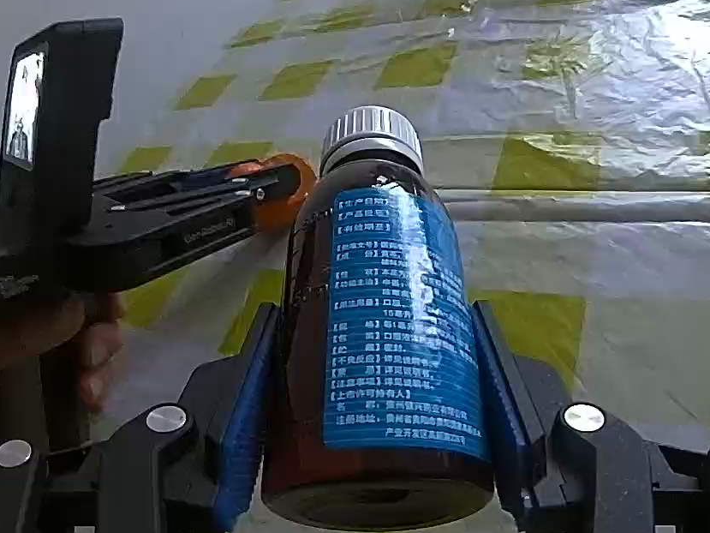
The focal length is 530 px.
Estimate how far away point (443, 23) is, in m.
0.435
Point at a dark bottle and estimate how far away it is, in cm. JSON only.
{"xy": [375, 409], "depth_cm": 8.1}
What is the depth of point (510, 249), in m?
0.239
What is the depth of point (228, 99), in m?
0.468
